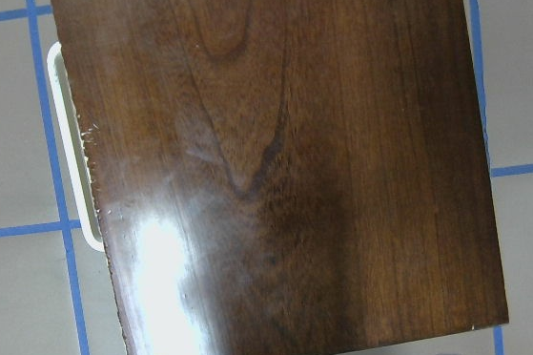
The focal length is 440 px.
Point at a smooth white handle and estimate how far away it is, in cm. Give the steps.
Position in the image: (87, 213)
Edge pixels: (51, 47), (95, 249)
Apparent size = sqrt((95 - 51)^2 + (249 - 47)^2) = 207 px
True size: about 17.7 cm
Distance = focal length * true size / apparent size = 440 * 17.7 / 207 = 37.6 cm
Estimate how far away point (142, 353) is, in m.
0.302
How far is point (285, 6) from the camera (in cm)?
28.4
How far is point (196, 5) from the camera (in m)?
0.284
